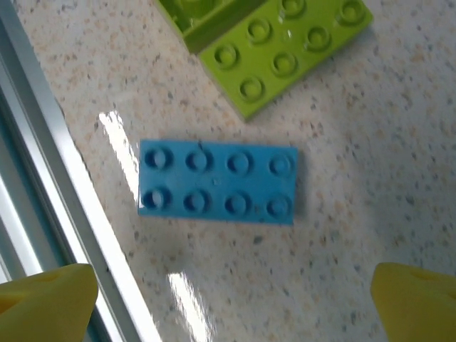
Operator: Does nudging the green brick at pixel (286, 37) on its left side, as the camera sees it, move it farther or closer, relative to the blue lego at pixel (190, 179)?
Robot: farther
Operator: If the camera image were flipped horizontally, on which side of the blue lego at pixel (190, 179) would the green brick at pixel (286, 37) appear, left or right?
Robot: left
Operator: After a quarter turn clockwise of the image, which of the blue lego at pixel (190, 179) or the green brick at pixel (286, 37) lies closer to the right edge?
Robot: the green brick
